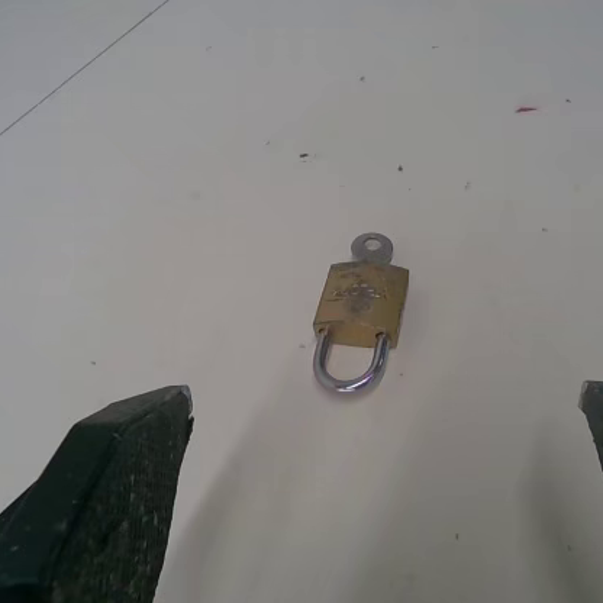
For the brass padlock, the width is 2.2 cm.
